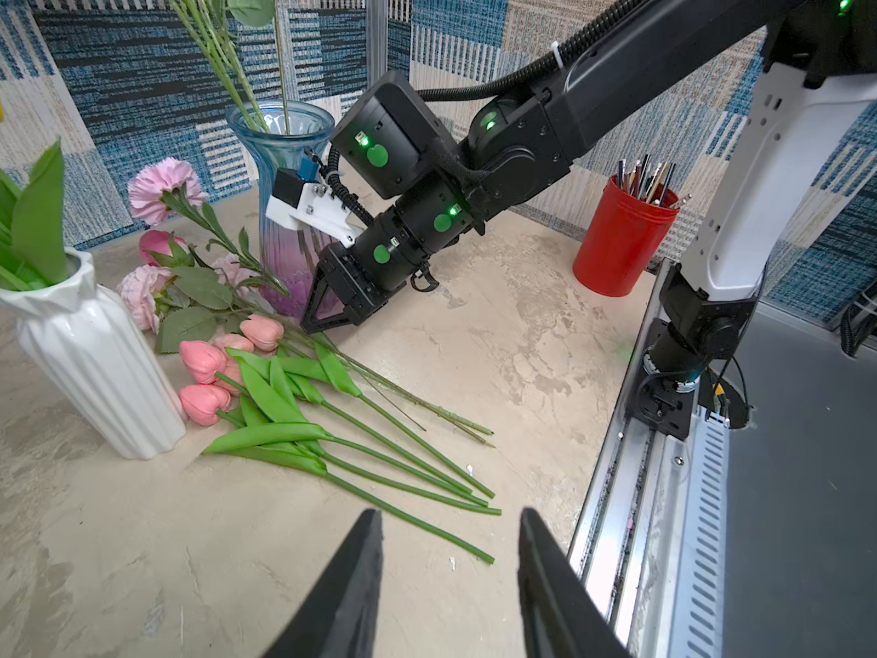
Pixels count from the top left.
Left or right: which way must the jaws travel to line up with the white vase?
left

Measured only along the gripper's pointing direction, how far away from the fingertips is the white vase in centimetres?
15.1cm

